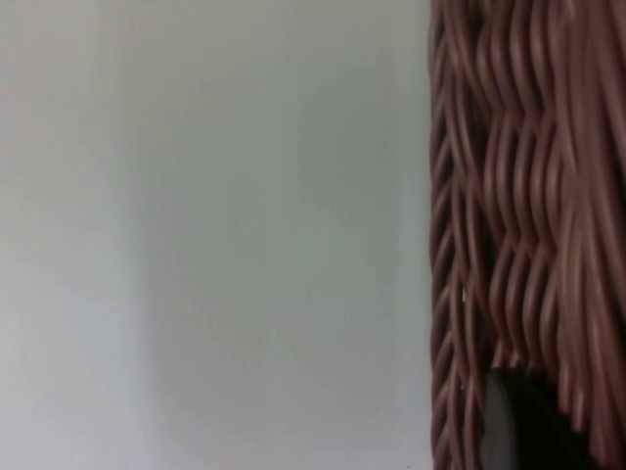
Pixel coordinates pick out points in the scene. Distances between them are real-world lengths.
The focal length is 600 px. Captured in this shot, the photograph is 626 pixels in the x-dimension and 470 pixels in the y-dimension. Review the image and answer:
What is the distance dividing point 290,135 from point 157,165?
0.179ft

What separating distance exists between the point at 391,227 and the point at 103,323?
127 millimetres

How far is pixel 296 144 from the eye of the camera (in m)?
0.248

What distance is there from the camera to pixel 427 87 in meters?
0.260

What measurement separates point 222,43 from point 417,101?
0.282 feet

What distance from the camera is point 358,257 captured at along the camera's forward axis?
0.866ft

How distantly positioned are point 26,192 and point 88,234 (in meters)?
0.026

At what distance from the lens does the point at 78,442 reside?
240mm

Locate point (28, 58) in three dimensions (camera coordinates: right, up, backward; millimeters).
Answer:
(-102, 66, -214)

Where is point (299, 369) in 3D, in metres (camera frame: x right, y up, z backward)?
(-0.007, -0.054, -0.264)

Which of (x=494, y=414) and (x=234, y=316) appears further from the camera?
(x=234, y=316)

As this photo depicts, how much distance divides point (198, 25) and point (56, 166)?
7.5 centimetres

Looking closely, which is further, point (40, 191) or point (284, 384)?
point (284, 384)

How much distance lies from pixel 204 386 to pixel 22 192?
0.104 m

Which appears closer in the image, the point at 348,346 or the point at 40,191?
the point at 40,191

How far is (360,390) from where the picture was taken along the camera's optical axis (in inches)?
10.80

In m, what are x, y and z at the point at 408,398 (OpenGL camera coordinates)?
(0.043, -0.071, -0.282)

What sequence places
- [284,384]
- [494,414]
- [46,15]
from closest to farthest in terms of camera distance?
[494,414] → [46,15] → [284,384]

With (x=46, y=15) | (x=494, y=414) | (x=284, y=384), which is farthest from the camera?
(x=284, y=384)

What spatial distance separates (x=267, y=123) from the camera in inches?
9.57

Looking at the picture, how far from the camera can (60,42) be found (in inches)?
8.53

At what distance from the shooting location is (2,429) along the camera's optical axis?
0.231 m

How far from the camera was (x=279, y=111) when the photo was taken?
24.4cm
